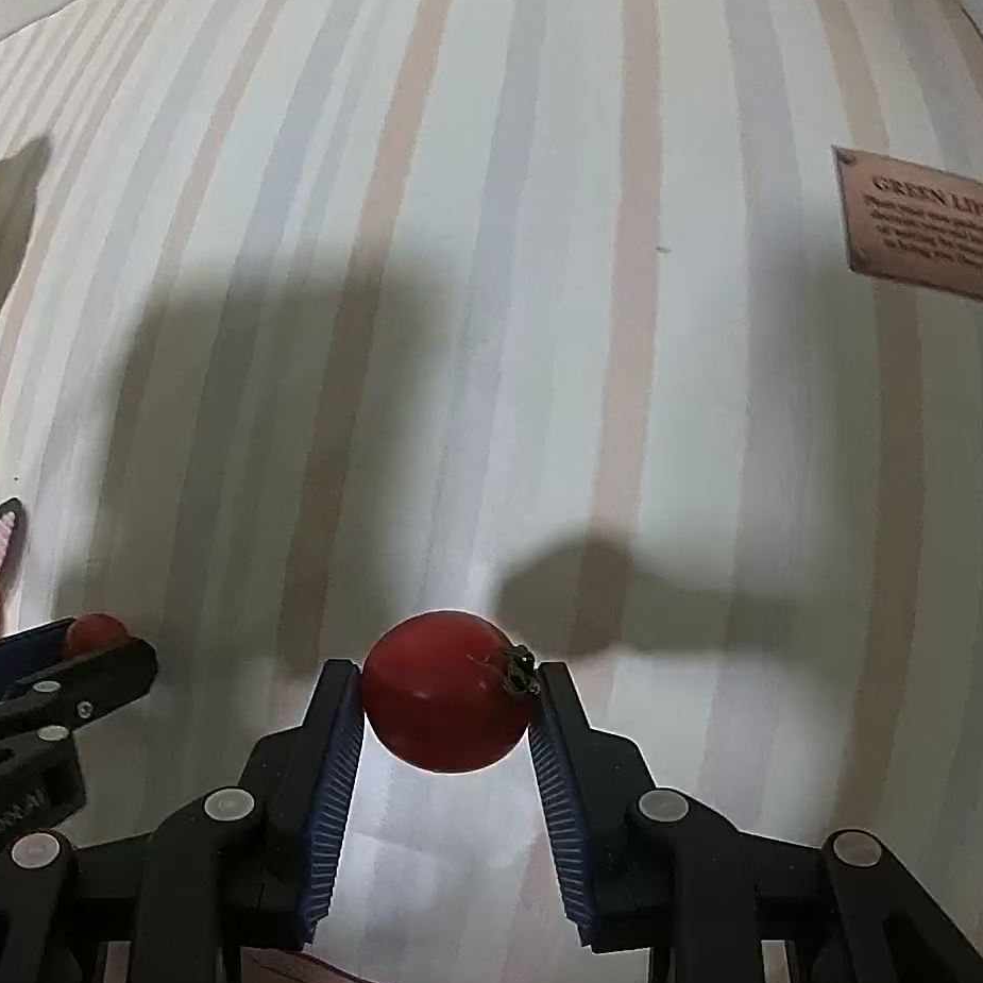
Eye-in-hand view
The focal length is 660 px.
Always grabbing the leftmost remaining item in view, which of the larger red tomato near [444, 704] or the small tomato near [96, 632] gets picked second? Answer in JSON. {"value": "the larger red tomato"}
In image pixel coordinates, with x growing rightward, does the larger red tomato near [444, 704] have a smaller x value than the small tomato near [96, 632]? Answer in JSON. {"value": "no"}
